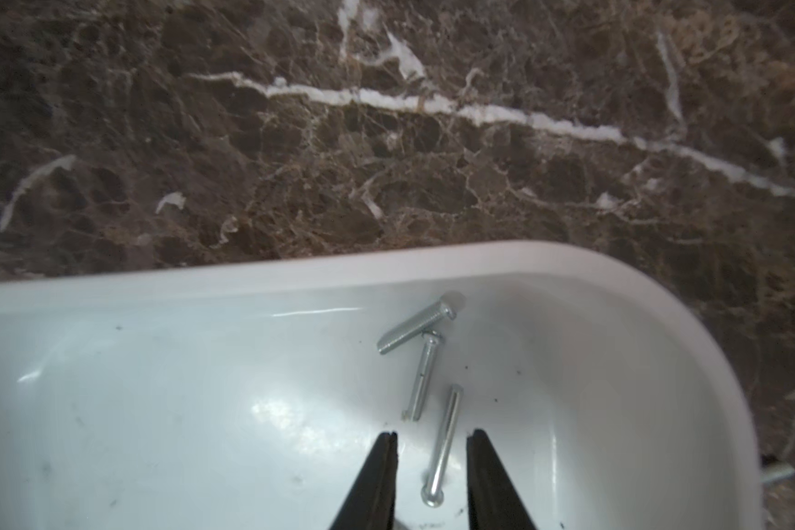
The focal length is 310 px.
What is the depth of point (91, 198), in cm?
12.4
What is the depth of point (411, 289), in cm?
12.3
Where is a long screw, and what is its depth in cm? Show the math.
Location: (443, 442)
Edges: (430, 506), (452, 386)
Size in pixels = √((452 - 430)² + (506 - 386)²) = 122 px
Physical size ≈ 4.7 cm
Distance from the camera = focal length · physical size / size in pixels = 310 · 4.7 / 122 = 11.9 cm
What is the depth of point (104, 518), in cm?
12.7
